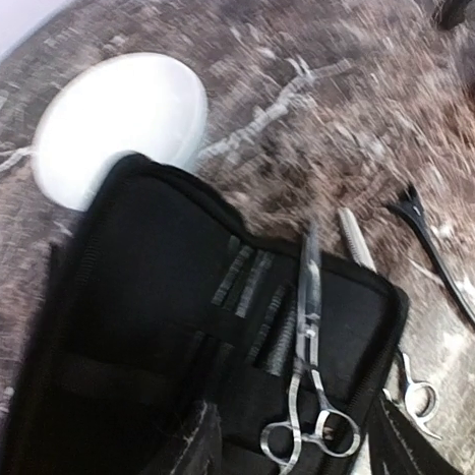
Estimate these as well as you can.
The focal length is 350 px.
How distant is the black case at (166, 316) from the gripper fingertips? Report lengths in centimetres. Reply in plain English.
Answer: Measured at the fingertips, my distance to the black case is 10.6 centimeters.
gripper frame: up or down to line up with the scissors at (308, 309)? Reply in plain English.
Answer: In the gripper's frame, pointing straight at the scissors at (308, 309) requires the gripper to move down.
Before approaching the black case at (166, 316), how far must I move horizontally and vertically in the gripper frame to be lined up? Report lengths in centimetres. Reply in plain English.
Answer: Aligning the claw with the black case at (166, 316) in the gripper's own frame takes 6.7 centimeters to the left and 2.4 centimeters down.
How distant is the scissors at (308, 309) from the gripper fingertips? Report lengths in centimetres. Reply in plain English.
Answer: Measured at the fingertips, my distance to the scissors at (308, 309) is 11.4 centimeters.
